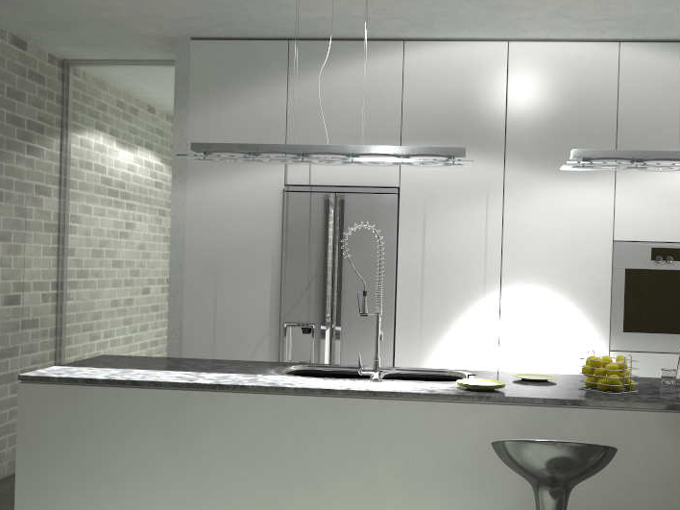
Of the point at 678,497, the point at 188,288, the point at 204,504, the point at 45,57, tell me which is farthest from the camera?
the point at 45,57

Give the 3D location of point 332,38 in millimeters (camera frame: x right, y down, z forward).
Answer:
(-45, -1421, 5652)

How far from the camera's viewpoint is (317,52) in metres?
5.63

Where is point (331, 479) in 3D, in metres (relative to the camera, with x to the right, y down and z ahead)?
(-0.03, 0.97, 3.65)

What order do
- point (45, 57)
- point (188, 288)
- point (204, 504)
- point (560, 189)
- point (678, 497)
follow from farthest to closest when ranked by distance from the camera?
point (45, 57) > point (188, 288) > point (560, 189) > point (204, 504) > point (678, 497)

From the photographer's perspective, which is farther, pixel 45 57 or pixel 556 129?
pixel 45 57

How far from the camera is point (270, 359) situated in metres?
5.65

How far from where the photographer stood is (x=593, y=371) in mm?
3803

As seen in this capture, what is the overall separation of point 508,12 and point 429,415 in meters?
2.52

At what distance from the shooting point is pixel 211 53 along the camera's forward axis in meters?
5.74

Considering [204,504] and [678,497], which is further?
[204,504]

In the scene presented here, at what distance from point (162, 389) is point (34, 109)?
126 inches

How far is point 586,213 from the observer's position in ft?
17.6

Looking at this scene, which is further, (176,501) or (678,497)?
(176,501)

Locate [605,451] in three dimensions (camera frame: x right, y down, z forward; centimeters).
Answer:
(93, 69, 293)

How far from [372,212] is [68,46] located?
8.28 feet

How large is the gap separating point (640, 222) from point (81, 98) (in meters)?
4.16

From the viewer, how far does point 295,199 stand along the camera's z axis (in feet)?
18.4

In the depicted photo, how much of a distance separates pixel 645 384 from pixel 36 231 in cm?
434

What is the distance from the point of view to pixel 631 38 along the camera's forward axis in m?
5.33

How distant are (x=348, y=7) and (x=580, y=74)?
1.57m

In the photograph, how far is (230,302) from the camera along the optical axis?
569 cm

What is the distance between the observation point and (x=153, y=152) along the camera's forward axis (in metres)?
6.47
